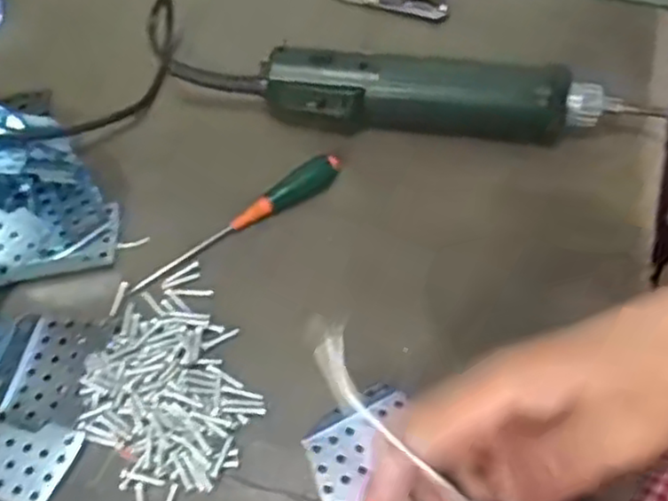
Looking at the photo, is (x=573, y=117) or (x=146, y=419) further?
(x=573, y=117)

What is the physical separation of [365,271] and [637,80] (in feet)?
0.95

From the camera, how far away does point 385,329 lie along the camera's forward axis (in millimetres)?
388

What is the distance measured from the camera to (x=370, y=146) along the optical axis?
0.46 meters

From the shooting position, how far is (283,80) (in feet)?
1.47

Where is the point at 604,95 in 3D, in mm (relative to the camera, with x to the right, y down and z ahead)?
(165, -93, 451)

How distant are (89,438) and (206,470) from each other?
2.56 inches

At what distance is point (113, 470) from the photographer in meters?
0.34

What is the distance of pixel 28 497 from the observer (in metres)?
0.33

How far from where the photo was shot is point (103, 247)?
0.41 meters

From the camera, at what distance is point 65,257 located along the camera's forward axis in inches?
16.00

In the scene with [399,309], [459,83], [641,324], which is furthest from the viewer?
[459,83]

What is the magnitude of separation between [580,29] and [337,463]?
14.77 inches

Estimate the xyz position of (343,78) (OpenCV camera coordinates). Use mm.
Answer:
(4, -104, 445)

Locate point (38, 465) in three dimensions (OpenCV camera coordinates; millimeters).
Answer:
(-152, 111, 338)

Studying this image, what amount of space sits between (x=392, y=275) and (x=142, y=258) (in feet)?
0.49

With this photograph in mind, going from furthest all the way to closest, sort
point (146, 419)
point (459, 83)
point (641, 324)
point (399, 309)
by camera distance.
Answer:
point (459, 83) → point (399, 309) → point (146, 419) → point (641, 324)

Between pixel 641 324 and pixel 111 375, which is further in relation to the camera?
pixel 111 375

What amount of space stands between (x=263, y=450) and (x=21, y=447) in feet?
0.41

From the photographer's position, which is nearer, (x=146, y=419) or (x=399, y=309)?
(x=146, y=419)

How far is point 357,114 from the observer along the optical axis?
0.46 meters

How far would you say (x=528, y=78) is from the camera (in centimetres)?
44.3

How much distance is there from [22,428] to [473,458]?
0.24 m
